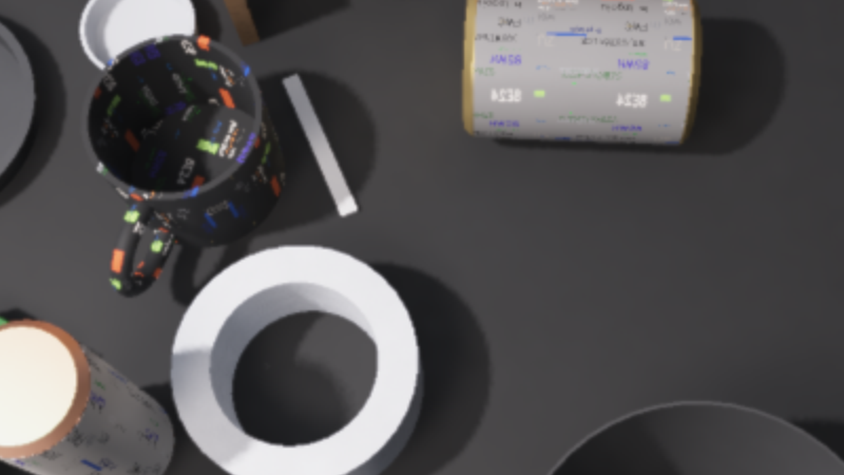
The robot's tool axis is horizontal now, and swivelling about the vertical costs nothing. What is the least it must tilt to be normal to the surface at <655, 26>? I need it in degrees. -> 86
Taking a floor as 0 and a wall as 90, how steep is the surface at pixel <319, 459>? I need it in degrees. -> 0
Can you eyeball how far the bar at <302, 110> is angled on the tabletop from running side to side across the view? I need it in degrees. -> 67
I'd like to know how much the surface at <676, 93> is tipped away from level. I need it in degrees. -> 46
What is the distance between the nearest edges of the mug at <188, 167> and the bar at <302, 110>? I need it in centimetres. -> 1.4
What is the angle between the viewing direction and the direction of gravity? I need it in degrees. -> 20
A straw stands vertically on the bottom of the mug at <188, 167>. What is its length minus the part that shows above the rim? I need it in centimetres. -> 6.6
